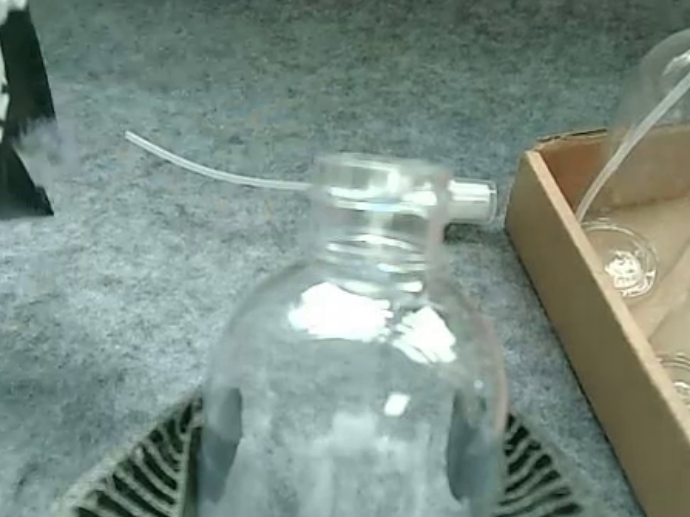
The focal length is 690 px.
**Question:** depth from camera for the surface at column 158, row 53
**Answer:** 34.6 cm

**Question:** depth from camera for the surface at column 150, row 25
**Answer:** 36.0 cm

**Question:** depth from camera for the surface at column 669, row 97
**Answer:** 20.5 cm

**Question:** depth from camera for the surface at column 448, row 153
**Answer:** 31.3 cm

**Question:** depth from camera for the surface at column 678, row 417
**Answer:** 19.2 cm

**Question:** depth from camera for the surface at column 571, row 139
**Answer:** 25.9 cm

